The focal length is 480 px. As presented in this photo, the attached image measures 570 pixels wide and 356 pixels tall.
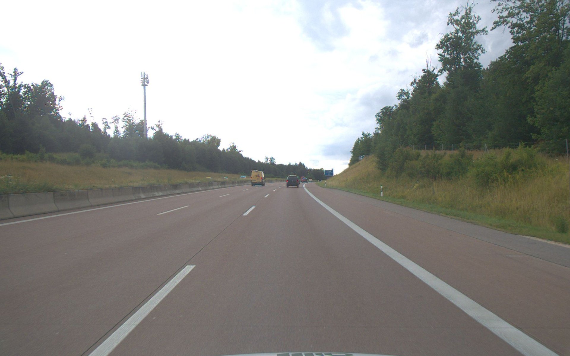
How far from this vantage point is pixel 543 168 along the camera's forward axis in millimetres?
24689

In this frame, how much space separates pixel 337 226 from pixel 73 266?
28.9ft

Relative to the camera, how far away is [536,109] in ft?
113

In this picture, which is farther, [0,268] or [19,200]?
[19,200]

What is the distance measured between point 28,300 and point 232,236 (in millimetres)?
6662

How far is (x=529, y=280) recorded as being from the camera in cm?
733

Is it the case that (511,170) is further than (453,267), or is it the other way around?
(511,170)

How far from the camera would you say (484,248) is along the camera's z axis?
34.6 feet

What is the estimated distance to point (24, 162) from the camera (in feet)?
239

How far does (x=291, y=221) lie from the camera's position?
54.6 feet

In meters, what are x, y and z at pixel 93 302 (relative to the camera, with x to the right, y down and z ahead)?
(-2.39, 1.48, 5.85)

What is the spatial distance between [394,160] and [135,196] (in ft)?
99.4

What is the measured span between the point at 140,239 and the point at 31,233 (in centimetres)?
339

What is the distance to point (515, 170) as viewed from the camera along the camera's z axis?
2568 cm

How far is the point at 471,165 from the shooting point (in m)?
31.9

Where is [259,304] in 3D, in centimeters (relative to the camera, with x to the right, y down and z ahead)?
(-36, 150, 581)

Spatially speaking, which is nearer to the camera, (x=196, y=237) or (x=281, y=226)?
(x=196, y=237)

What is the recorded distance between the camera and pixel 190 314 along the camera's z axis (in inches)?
216

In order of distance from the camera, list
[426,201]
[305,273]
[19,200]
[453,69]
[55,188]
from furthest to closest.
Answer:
1. [453,69]
2. [426,201]
3. [55,188]
4. [19,200]
5. [305,273]

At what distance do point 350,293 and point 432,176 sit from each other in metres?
33.0

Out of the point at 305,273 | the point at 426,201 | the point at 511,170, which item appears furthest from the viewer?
the point at 426,201

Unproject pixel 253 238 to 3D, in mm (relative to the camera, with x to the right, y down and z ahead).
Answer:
(-916, 1525, 12069)

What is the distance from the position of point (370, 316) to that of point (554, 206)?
16.4m
